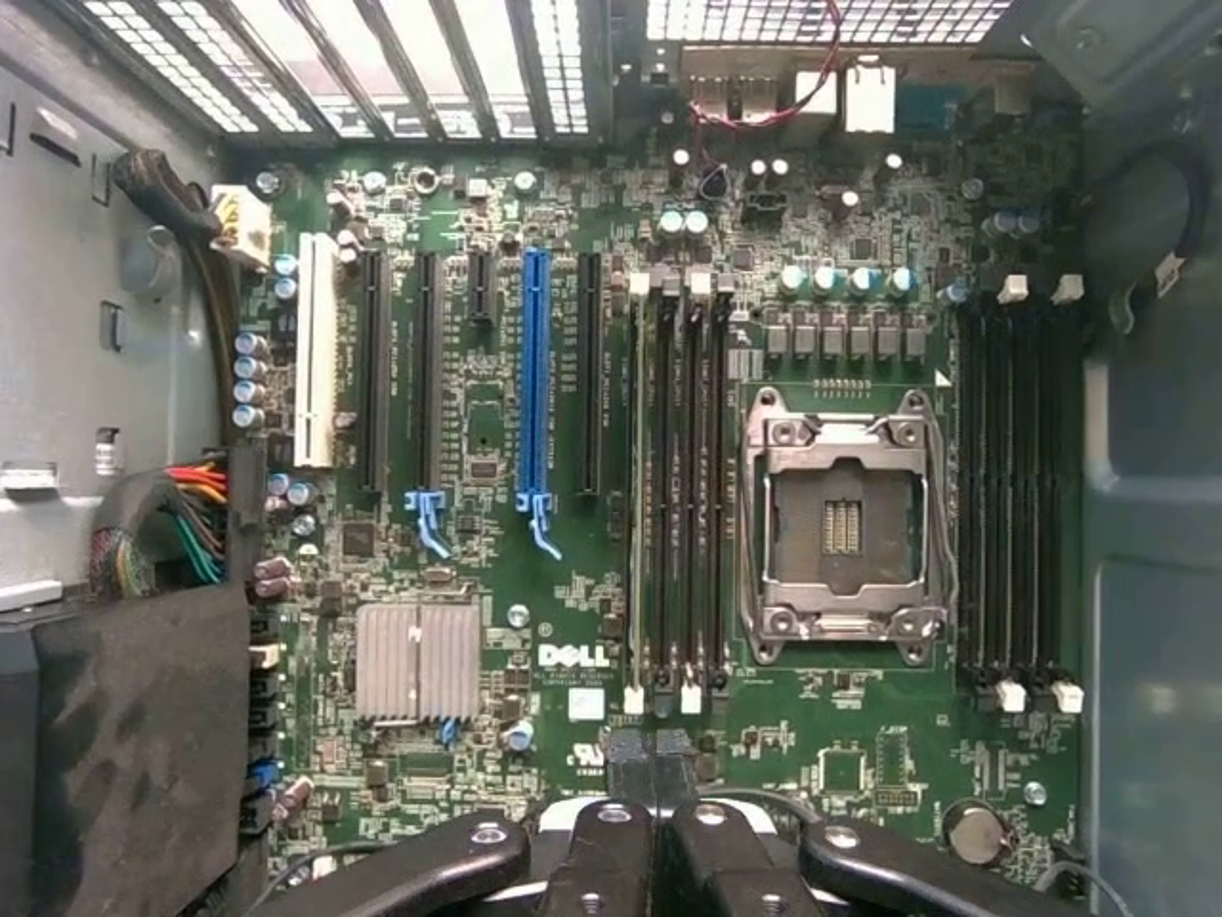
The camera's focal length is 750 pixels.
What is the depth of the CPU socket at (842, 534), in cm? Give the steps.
Real size ~ 8.5 cm
Edge pixels: (842, 413), (842, 640)
Apparent size = 640 - 413 = 227 px
Distance = focal length * real size / apparent size = 750 * 8.5 / 227 = 28.1 cm
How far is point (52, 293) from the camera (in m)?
0.206
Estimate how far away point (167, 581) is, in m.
0.260
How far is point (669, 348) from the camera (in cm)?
28.5
